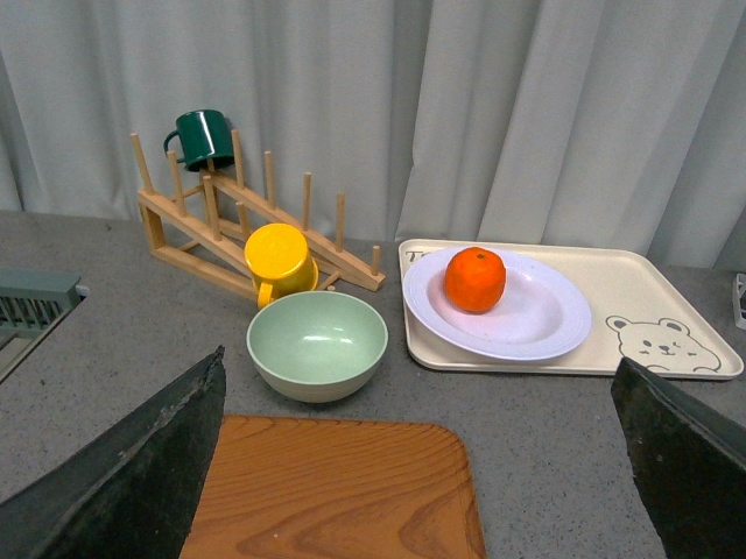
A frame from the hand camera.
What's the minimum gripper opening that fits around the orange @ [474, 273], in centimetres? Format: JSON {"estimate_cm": 7.2}
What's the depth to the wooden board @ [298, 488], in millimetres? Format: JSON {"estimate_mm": 375}
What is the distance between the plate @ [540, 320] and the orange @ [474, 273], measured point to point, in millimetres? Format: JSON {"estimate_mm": 119}
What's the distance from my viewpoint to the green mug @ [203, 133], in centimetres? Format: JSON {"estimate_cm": 65.4}
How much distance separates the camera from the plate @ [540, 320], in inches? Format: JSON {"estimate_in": 23.4}
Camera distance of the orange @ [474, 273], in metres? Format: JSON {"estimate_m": 0.551}
